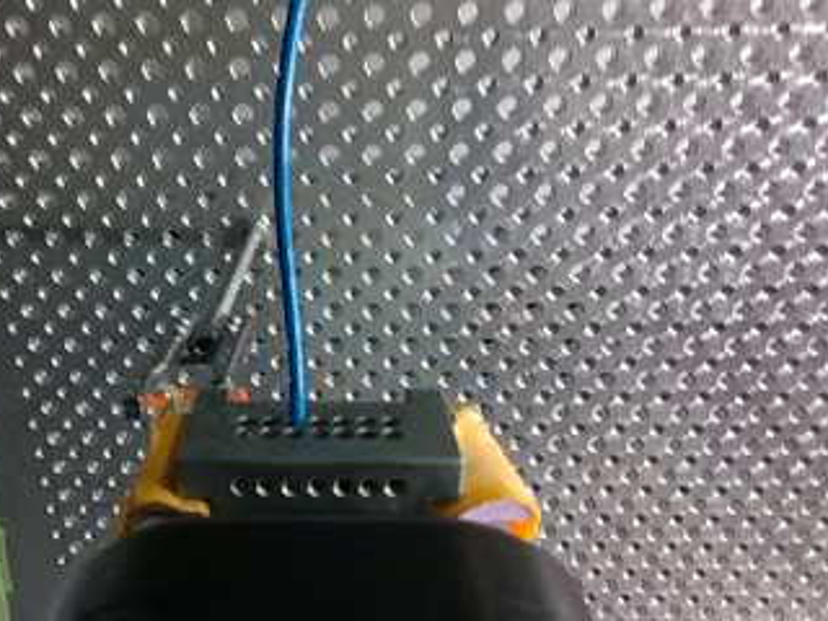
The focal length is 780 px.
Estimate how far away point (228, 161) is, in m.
0.369
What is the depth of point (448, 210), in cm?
37.1
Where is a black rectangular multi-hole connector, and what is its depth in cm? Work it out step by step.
Position in the image: (368, 464)
Edges: (179, 452), (456, 452)
Size in the image = 456 - 179 = 277 px
Actual size ≈ 4.0 cm
Depth = focal length × actual size / size in the image = 780 × 4.0 / 277 = 11.3 cm
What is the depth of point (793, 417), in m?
0.407
